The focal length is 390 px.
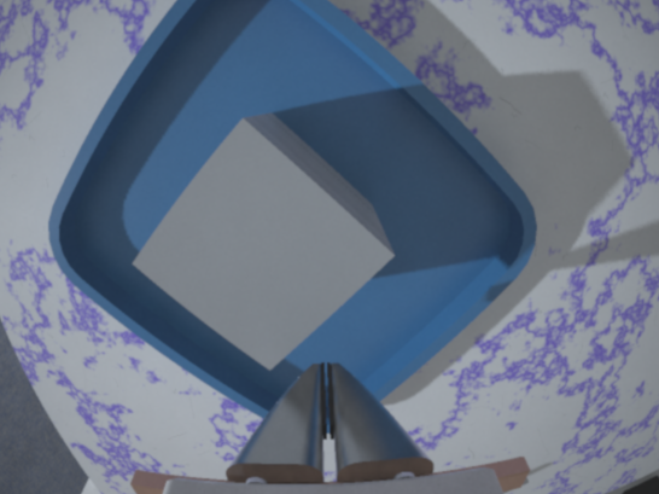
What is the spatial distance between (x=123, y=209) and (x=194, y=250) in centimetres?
7.6

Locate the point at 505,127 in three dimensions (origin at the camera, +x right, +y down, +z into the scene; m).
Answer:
(0.075, -0.051, 0.148)

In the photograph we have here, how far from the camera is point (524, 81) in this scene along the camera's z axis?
0.14 m

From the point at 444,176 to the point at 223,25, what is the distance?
0.11 m

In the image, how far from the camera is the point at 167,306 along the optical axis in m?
0.17

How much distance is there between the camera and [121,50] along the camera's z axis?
0.437ft

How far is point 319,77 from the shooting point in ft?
0.45

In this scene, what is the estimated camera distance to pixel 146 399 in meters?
0.20

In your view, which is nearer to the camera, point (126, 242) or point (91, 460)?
point (126, 242)

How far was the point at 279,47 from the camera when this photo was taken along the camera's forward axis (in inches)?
5.26

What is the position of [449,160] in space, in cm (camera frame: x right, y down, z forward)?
(4.9, -3.5, 15.0)

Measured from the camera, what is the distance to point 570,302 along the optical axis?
0.590ft

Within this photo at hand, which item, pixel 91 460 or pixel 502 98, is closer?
pixel 502 98

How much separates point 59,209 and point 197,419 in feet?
0.46

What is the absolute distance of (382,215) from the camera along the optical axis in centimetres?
15.8

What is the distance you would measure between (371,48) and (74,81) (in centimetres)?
13.0

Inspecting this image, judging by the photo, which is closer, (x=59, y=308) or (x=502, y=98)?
(x=502, y=98)
